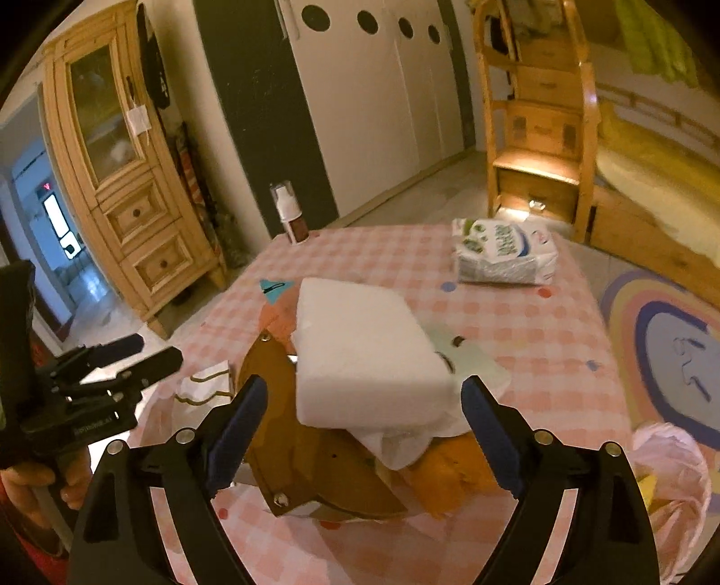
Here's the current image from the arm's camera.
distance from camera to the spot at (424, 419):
4.7 inches.
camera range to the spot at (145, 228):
30.8 inches.
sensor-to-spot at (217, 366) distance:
9.0 inches.
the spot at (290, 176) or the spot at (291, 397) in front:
The spot at (291, 397).
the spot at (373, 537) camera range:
4.6 inches.
